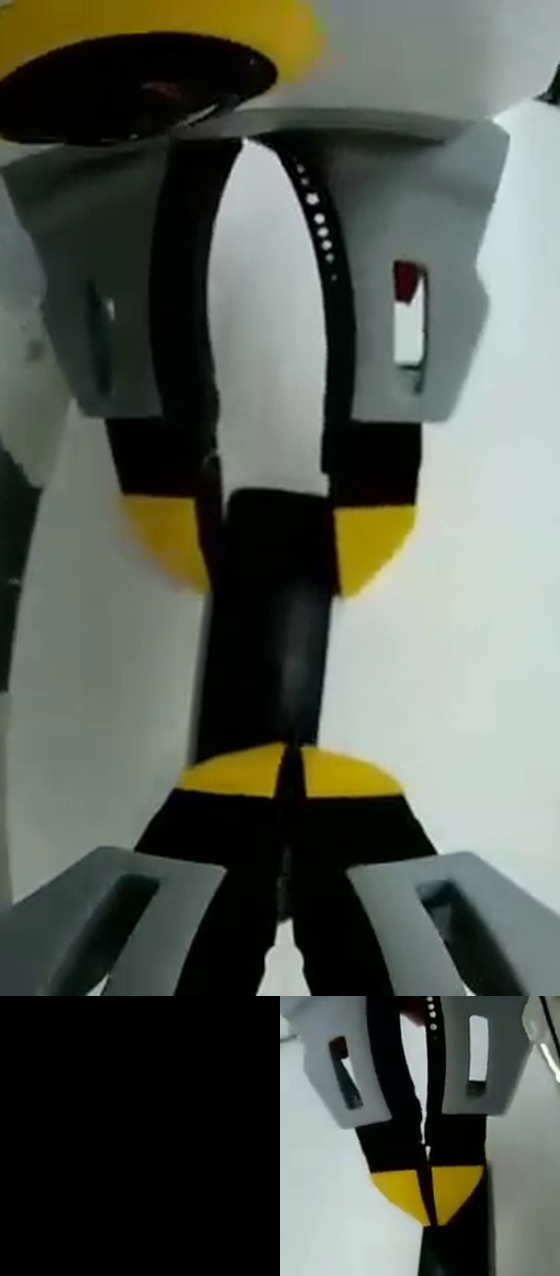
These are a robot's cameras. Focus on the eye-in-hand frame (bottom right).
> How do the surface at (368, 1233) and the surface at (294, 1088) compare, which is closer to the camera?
The surface at (368, 1233).
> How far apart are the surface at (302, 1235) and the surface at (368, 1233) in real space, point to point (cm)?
Straight line: 5.1 centimetres.
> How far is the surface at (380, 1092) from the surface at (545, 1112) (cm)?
I get 18.4 centimetres.
